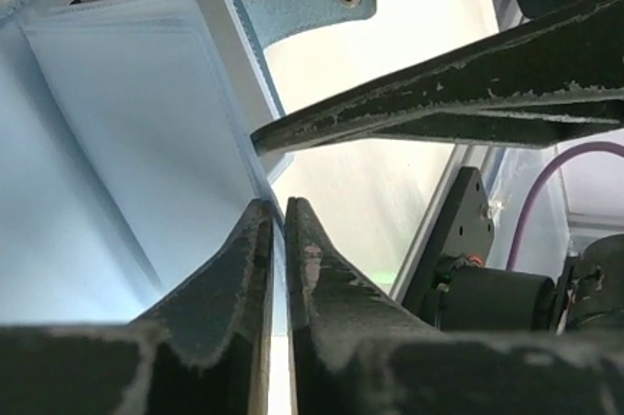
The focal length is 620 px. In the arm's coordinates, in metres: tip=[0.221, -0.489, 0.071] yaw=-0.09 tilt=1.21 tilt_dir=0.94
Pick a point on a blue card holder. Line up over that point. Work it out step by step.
Blue card holder: at (15, 153)
Spot straight below the gripper: (128, 203)
Error right in the image ≈ -0.037 m
Error up in the image ≈ 0.015 m
Image right, in the arm's axes = (cos(yaw), sin(yaw)) = (cos(-0.09), sin(-0.09)) = (0.996, -0.090)
Image up, in the arm's axes = (-sin(yaw), cos(yaw)) = (0.090, 0.996)
Move = error right · image right + error up · image up = -0.037 · (0.996, -0.090) + 0.015 · (0.090, 0.996) = (-0.036, 0.018) m
Target = tip + move = (0.221, -0.489) + (-0.036, 0.018) = (0.185, -0.471) m
Distance to move = √((-0.036)² + 0.018²) = 0.040 m
Already lined up (within 0.02 m)? 0.040 ≥ 0.02, so no
